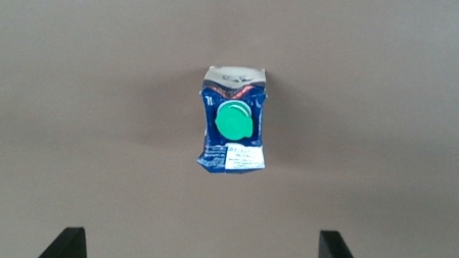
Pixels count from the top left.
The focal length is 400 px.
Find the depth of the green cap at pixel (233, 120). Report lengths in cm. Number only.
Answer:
34.7
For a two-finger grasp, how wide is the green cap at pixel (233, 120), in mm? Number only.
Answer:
32
